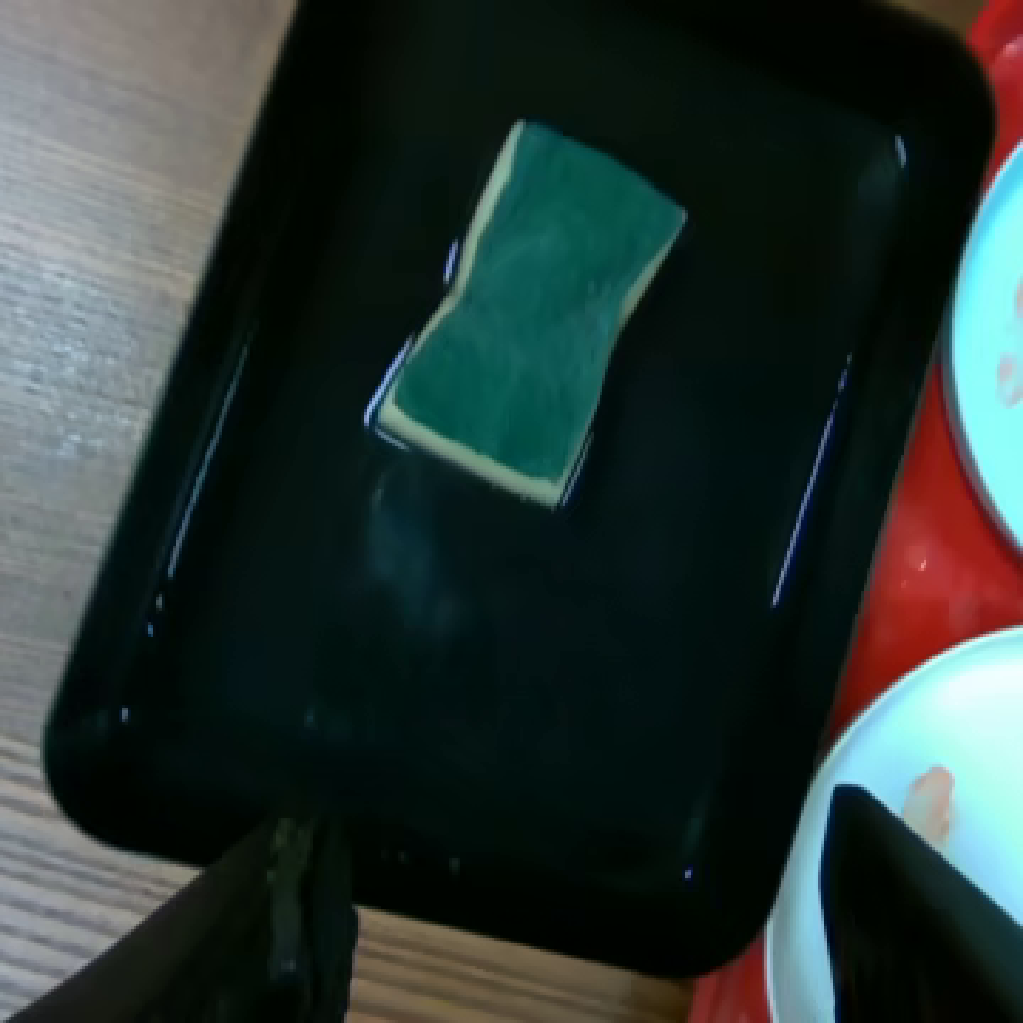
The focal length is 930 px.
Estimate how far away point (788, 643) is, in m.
0.276
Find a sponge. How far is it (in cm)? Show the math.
Location: (535, 316)
Endpoints: (462, 468), (606, 153)
Size in the image = sqrt((606 - 462)^2 + (468 - 153)^2) = 346 px
True size: about 9.2 cm
Distance from the camera = focal length * true size / size in the image = 930 * 9.2 / 346 = 24.7 cm
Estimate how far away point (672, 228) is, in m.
0.251
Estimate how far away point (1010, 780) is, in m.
0.295
